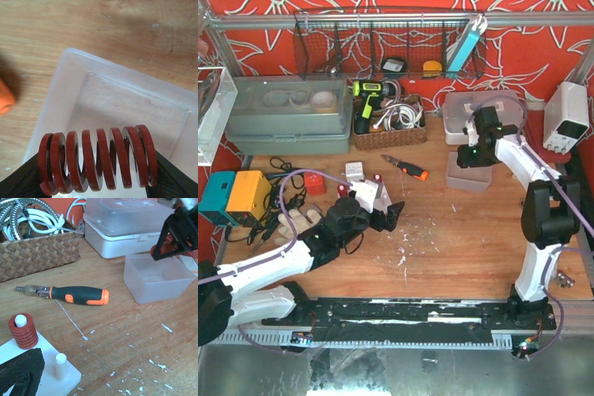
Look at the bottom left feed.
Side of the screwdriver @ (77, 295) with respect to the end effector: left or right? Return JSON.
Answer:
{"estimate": "left"}
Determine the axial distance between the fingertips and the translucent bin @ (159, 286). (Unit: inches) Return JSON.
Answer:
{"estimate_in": 10}
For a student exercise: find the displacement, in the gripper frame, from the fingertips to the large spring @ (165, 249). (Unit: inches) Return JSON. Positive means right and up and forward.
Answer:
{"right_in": 3, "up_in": 1, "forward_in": 10}
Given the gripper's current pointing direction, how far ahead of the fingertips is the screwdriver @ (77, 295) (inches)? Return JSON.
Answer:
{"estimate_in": 9}
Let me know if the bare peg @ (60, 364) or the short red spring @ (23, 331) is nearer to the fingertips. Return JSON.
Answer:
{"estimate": "bare peg"}
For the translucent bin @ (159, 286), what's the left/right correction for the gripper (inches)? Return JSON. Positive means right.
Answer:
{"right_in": 3}
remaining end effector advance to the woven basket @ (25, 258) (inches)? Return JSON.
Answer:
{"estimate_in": 11}
